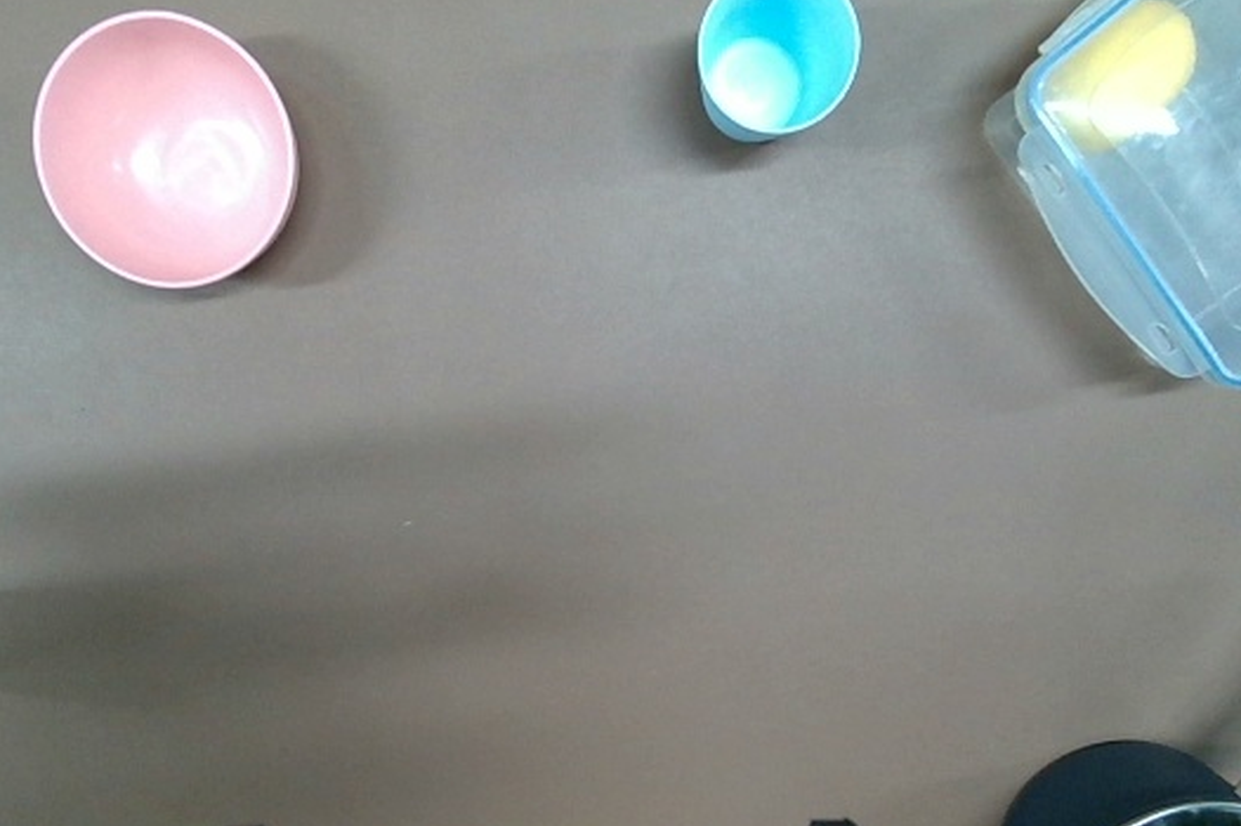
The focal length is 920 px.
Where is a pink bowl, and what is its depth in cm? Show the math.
Position in the image: (161, 126)
Edge pixels: (60, 218), (268, 79)
Apparent span = √((268 - 60)² + (218 - 79)²) = 250 px
Physical span ≈ 13.1 cm
Distance from the camera = focal length × physical span / apparent span = 920 × 13.1 / 250 = 48.2 cm
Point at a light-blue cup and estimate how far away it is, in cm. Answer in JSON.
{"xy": [779, 31], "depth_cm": 48.4}
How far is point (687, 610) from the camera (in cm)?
56.6
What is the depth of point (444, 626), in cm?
56.9
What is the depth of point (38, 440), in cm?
54.8
